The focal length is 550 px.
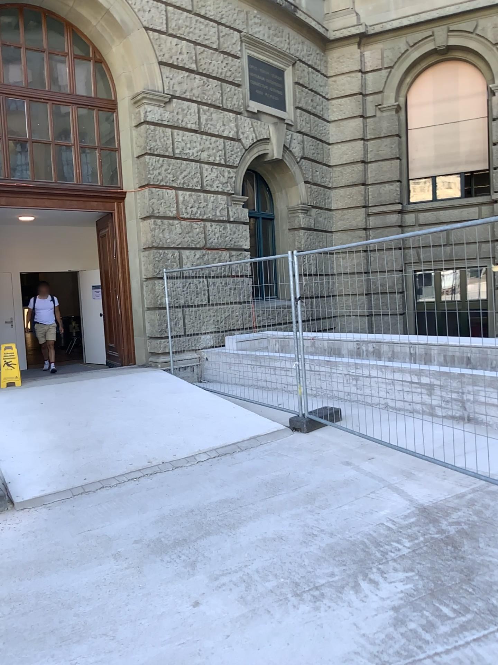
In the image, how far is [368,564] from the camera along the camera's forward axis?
318cm

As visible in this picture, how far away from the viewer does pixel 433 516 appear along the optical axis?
3.72m

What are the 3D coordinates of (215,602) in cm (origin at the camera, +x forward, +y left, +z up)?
(292, 17, -146)

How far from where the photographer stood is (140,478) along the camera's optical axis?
4918 millimetres

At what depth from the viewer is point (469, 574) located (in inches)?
118

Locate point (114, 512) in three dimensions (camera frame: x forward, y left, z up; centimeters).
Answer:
(423, 103, -143)

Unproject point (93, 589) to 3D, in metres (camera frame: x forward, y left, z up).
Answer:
(3.15, 0.88, -1.51)

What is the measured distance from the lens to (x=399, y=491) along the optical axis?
166 inches

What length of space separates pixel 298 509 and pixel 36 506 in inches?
83.0

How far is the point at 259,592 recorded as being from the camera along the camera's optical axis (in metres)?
2.98

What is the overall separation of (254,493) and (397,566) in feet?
4.88

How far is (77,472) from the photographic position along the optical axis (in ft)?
15.9

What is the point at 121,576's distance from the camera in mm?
3271

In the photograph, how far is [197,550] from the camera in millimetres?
3514
